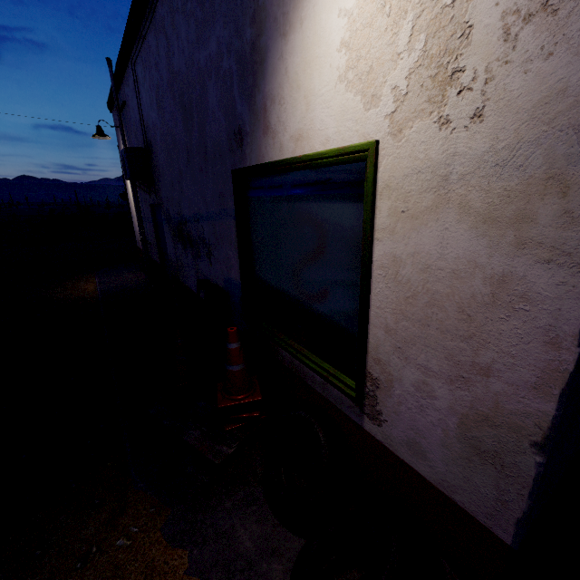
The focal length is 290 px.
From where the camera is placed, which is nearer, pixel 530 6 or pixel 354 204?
pixel 530 6

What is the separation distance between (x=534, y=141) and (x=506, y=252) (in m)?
0.37

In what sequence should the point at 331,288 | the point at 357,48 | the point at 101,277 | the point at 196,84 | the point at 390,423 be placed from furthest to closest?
the point at 101,277
the point at 196,84
the point at 331,288
the point at 390,423
the point at 357,48

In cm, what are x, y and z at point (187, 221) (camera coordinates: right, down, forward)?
(-158, -105, 444)

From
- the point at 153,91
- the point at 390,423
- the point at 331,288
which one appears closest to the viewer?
the point at 390,423

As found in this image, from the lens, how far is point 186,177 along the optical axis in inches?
159

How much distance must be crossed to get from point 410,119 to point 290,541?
2669 millimetres

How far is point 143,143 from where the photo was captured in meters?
5.90

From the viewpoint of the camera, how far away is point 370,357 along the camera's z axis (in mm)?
1777

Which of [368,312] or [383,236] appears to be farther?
[368,312]

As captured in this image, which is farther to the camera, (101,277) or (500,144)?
(101,277)

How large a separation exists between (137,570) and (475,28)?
10.9ft

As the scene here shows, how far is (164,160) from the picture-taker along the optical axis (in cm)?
483

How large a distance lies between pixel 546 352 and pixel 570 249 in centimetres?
37

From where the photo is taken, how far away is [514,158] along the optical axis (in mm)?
1007

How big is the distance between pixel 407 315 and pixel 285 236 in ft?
4.08

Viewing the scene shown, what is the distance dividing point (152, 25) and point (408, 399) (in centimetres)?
544

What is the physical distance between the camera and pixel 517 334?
1.11 metres

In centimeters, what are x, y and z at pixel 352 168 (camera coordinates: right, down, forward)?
(36, -70, 167)

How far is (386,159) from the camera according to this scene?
4.65 feet

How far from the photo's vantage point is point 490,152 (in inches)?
41.8

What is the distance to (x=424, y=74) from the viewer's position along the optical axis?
1195 millimetres

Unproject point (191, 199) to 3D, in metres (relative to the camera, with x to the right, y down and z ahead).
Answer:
(-1.37, -1.26, 4.05)
